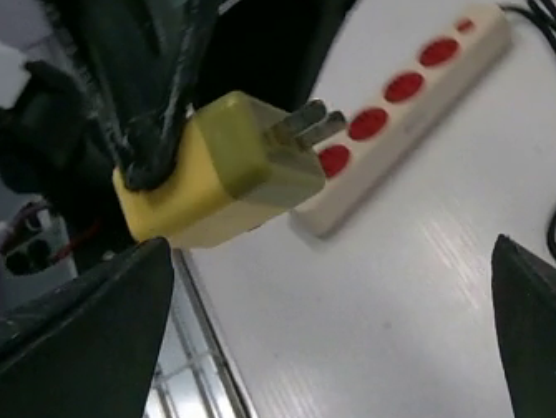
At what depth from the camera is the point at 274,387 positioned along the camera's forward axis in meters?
0.471

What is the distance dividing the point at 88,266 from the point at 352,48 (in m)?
0.311

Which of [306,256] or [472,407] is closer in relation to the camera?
[472,407]

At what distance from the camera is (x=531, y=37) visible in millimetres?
541

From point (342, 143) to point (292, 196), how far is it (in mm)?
344

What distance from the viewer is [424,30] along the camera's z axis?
594 mm

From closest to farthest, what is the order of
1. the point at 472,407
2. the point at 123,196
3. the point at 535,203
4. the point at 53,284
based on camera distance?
1. the point at 123,196
2. the point at 472,407
3. the point at 535,203
4. the point at 53,284

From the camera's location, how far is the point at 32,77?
0.521 meters

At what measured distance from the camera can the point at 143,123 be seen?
6.72 inches

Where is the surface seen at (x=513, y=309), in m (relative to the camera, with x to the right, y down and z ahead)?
(0.045, 0.019, 0.122)

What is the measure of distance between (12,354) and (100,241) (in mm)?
523

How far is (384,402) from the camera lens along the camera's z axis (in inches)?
17.09

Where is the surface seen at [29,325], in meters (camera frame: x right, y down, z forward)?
(-0.035, 0.017, 0.099)

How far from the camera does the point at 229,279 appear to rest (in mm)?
534

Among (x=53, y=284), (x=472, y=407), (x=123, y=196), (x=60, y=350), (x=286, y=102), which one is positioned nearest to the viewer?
(x=60, y=350)

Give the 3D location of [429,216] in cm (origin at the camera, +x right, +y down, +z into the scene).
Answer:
(11.6, 0.6, 49.1)

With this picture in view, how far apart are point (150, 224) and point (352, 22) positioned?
51.2 cm

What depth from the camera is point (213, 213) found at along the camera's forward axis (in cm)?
16.8

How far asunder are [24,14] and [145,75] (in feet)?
2.297

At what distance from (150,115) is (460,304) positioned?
0.332 m

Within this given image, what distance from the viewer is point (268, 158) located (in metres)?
0.164

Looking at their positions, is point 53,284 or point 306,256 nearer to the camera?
point 306,256

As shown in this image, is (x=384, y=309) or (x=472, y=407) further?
(x=384, y=309)
